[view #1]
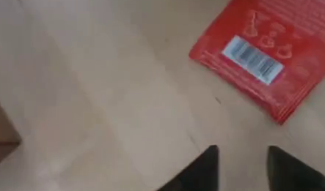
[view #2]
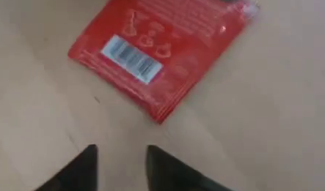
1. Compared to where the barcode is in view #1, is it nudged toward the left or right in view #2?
left
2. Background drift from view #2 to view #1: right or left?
right
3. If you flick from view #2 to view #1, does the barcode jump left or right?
right
